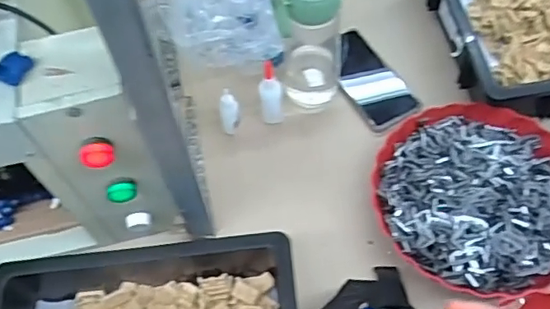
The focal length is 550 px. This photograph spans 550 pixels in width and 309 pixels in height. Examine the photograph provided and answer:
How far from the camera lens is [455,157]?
2.152ft

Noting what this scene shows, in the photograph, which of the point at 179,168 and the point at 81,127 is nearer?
the point at 81,127

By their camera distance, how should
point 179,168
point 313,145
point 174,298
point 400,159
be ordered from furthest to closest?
point 313,145
point 400,159
point 174,298
point 179,168

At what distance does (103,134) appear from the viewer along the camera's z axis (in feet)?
1.58

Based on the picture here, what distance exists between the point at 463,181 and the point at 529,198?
83 millimetres

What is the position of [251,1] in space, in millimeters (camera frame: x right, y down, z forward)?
(-35, -226, 804)

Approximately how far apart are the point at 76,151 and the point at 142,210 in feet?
0.46

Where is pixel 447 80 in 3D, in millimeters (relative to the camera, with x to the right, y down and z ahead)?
(255, -109, 809)

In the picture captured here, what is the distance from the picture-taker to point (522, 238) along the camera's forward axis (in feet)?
1.95

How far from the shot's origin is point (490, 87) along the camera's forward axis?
26.23 inches

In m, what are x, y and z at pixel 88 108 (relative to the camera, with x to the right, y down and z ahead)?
(-0.153, -0.038, 0.447)

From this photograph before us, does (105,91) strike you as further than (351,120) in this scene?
No

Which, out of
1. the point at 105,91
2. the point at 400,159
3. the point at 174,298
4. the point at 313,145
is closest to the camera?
the point at 105,91

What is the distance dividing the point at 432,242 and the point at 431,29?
369mm

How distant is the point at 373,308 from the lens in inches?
20.33

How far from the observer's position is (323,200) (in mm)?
711

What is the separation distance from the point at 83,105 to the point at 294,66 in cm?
35.5

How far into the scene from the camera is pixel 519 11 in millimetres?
797

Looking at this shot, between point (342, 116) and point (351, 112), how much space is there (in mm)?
13

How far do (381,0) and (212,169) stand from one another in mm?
362

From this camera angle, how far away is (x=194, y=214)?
2.010 feet

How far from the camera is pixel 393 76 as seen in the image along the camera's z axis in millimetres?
826

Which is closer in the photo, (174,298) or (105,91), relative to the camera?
(105,91)
